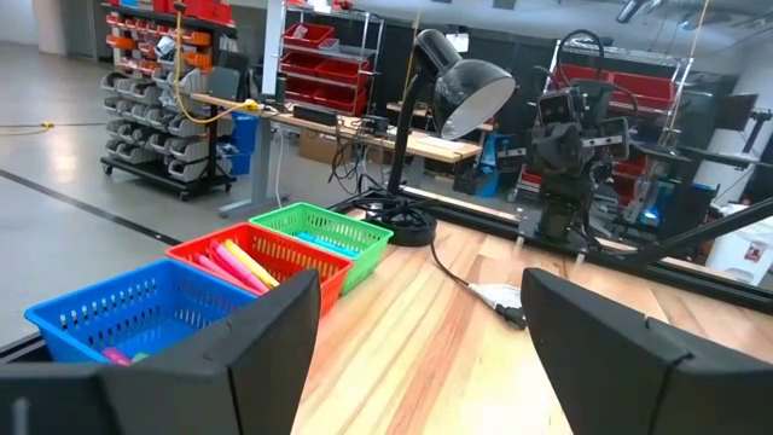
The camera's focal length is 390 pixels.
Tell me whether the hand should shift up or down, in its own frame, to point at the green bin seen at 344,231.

down

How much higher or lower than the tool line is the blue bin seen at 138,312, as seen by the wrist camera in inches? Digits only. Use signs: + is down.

5.2

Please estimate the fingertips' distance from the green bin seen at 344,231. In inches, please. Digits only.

17.3

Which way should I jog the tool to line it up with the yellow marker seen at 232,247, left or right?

left

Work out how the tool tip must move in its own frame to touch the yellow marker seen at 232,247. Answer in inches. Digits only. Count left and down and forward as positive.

7.1, 4.5, 11.3

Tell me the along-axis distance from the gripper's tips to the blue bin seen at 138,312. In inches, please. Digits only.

7.4

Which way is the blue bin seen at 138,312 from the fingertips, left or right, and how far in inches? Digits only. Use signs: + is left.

8.9

